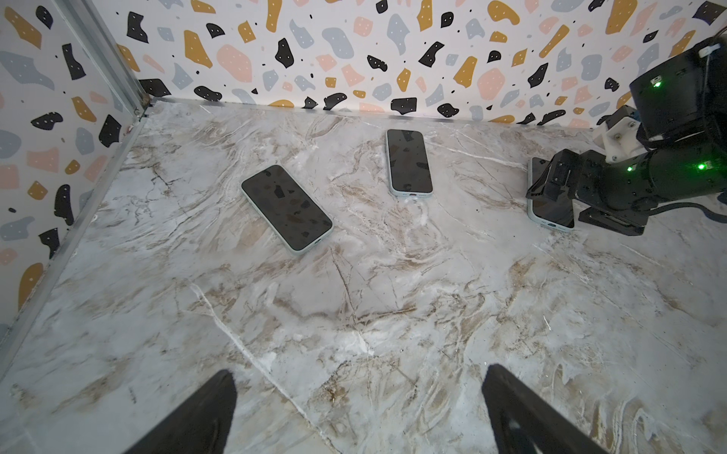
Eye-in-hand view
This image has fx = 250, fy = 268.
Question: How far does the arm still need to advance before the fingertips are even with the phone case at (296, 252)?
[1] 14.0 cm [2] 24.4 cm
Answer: [2] 24.4 cm

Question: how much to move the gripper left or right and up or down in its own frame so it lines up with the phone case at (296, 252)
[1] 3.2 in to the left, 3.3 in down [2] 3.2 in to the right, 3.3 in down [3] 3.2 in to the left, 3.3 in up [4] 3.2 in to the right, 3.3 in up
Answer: [1] 3.2 in to the left, 3.3 in down

